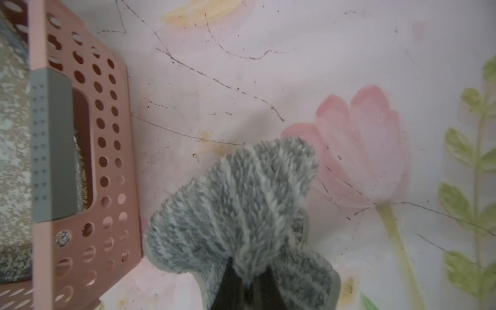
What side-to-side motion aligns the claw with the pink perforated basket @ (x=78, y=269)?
left 4.0 in
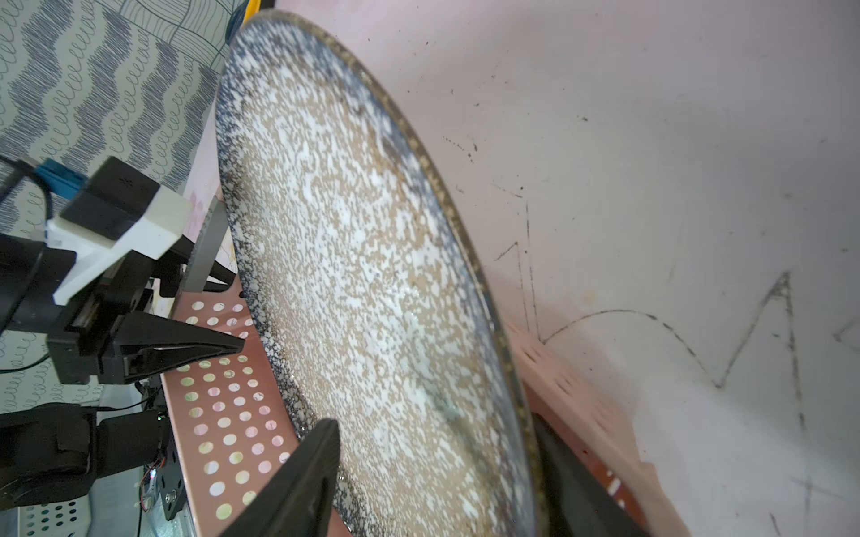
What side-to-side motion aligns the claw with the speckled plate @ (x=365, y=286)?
left 1.0 in
